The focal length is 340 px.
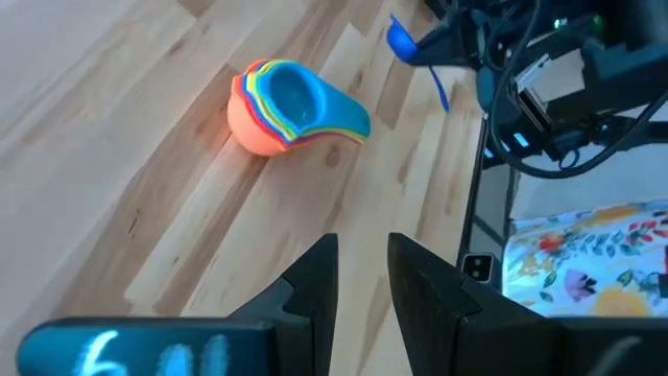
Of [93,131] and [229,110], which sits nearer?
[93,131]

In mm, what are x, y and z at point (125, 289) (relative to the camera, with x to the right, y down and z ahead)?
(-157, 74, 249)

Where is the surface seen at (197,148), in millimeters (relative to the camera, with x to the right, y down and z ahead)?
(-125, -38, 305)

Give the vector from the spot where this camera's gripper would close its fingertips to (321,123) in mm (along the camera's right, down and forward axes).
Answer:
(-23, -80, 198)

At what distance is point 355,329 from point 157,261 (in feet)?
0.693

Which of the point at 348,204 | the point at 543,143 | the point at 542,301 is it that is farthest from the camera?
the point at 542,301

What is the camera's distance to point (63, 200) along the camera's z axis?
0.239 metres

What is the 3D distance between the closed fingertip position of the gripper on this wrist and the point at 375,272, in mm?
302

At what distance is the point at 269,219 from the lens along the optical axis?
1.092 ft

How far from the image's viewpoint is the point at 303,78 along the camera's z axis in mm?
303

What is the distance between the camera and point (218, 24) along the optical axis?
34.6 cm

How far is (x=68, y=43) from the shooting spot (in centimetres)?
26.2

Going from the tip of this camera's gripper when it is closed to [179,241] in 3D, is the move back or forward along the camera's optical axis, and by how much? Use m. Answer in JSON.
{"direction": "forward", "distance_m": 0.169}

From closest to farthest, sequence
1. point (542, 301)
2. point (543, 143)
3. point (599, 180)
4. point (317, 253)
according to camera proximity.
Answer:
point (317, 253) → point (543, 143) → point (542, 301) → point (599, 180)

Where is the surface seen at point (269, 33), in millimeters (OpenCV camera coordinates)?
(-76, -179, 384)

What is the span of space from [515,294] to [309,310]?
7.829 ft

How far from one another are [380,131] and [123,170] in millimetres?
308

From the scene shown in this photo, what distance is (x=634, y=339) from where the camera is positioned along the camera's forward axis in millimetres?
36

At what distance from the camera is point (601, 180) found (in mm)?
2208

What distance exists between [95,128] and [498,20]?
339 millimetres

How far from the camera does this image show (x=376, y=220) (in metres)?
0.418

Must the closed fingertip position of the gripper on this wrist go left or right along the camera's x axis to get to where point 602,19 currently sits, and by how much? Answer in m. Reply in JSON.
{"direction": "right", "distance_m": 0.184}

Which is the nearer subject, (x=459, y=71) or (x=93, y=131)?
(x=93, y=131)

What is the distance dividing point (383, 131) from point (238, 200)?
234mm

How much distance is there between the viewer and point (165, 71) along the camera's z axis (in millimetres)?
303

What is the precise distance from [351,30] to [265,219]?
303 millimetres

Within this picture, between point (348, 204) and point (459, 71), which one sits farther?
point (459, 71)
